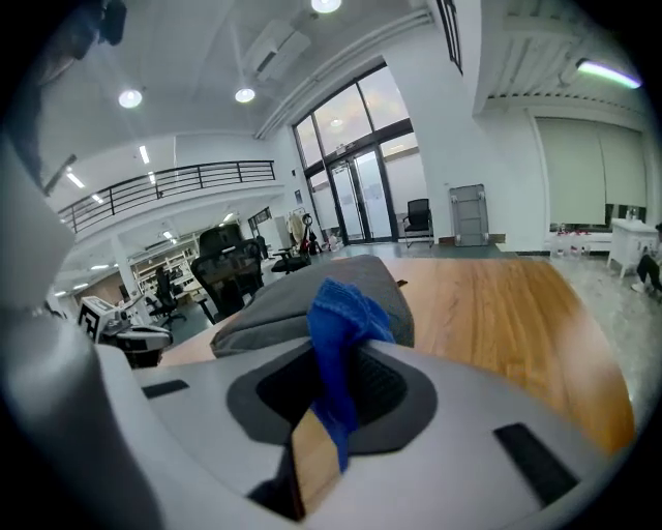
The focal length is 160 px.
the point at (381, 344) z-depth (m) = 0.08
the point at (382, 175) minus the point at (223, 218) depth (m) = -1.61
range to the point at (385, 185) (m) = 3.46
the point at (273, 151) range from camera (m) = 4.95
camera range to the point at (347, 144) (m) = 3.59
